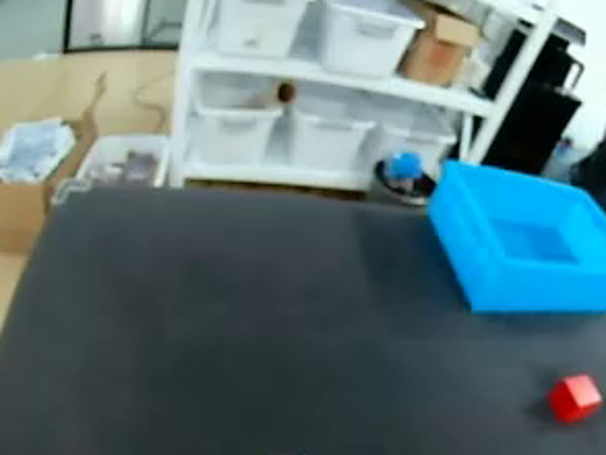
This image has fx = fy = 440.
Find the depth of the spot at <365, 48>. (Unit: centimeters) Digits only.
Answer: 128.0
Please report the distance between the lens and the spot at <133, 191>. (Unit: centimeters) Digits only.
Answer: 43.4
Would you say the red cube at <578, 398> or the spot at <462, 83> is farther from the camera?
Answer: spot at <462, 83>
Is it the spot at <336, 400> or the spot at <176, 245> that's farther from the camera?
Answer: spot at <176, 245>
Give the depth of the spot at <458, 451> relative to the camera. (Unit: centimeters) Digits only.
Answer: 26.7
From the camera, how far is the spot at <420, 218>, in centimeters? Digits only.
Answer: 49.7
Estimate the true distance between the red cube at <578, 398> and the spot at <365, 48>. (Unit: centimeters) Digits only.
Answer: 121.8
